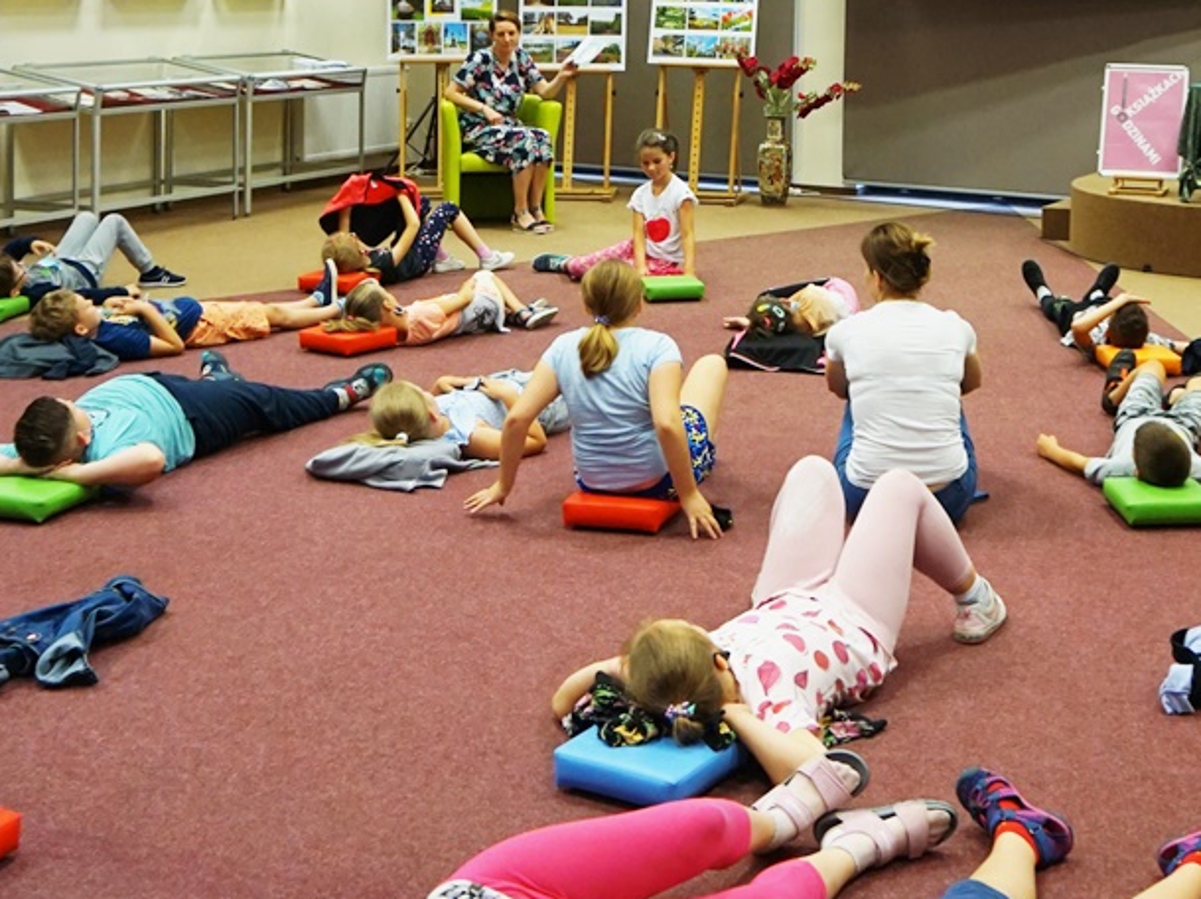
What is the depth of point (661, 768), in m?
3.752
